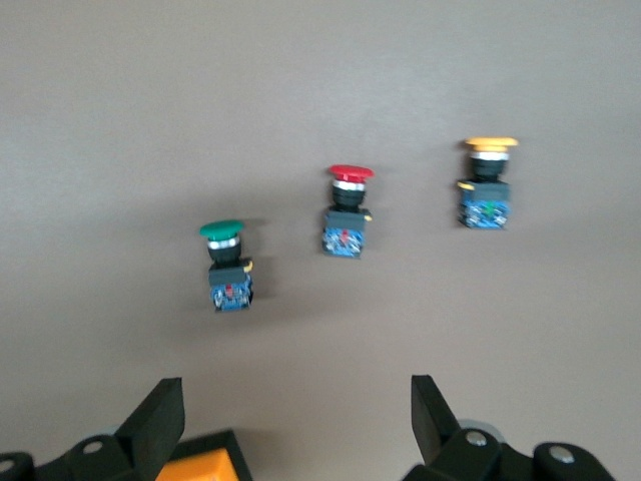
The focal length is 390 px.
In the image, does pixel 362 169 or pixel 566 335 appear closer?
pixel 362 169

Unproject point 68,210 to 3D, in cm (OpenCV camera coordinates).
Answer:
(-23.4, -2.9, 35.3)

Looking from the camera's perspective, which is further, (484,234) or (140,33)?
(484,234)

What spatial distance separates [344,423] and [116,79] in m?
0.39

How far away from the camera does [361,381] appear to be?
39.8 centimetres

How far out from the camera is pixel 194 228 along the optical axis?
0.36m

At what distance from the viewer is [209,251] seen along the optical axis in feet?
1.12

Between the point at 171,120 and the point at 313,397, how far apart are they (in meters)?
0.30

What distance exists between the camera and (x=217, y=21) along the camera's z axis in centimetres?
31.7

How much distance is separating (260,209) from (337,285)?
0.332ft

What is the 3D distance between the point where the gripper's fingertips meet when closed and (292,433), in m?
0.29

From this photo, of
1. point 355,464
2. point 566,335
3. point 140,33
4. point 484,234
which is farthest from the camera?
point 355,464

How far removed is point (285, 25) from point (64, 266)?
29.9cm

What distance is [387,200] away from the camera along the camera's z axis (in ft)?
1.16

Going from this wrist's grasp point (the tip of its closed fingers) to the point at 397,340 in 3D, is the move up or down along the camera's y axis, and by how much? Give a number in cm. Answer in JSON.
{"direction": "down", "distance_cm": 3.8}

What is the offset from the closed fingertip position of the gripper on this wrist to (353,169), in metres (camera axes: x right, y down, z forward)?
(0.036, -0.121, 0.163)

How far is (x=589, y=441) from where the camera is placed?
1.374 ft

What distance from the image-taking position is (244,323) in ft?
1.25

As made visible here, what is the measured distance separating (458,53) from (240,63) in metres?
0.18

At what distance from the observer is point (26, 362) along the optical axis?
0.39 m

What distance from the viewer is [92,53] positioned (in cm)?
32.2

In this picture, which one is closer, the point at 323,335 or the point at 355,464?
the point at 323,335

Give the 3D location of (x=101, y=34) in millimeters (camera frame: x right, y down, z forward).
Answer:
(-183, -172, 318)

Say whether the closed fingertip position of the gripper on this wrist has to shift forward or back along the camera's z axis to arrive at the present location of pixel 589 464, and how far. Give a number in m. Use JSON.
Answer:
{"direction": "back", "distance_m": 0.072}

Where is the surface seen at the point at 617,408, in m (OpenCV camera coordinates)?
(0.314, 0.177, 0.410)

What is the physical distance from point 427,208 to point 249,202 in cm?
16.2

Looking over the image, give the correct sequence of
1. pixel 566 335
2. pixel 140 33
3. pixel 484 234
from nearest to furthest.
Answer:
pixel 140 33 → pixel 484 234 → pixel 566 335
